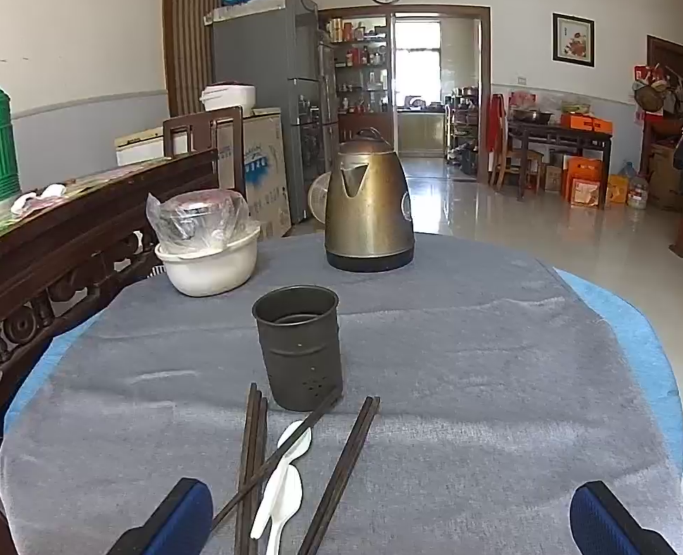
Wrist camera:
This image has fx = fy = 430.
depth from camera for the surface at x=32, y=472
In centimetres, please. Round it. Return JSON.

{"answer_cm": 33}

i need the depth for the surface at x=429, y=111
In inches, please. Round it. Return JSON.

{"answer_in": 183}

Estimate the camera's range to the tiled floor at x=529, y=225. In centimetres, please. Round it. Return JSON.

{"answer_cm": 299}

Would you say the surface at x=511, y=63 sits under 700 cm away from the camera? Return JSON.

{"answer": true}

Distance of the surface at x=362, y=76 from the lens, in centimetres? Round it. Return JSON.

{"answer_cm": 434}

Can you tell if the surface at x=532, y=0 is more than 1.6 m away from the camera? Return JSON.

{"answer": true}

